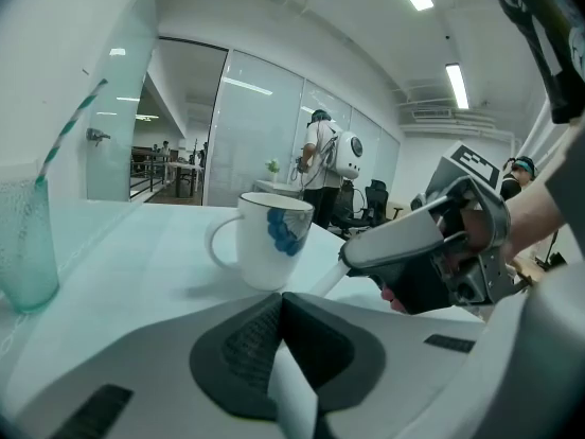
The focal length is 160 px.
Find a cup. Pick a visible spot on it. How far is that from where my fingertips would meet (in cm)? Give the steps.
Where the fingertips would meet: pixel (290, 286), depth ≈ 11.0 cm
Cup: pixel (273, 224), depth ≈ 13.1 cm
Forward = object depth - fingertip depth = 13.1 - 11.0 = 2.1 cm
Right of the fingertips ≈ -1.3 cm
Down from the fingertips ≈ -4.4 cm
Total distance = √(forward² + right² + down²) = √(2.1² + (-1.3)² + (-4.4)²) = 5.0 cm
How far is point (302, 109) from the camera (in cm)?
198.5
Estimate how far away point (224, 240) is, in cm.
25.7
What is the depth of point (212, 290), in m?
0.144
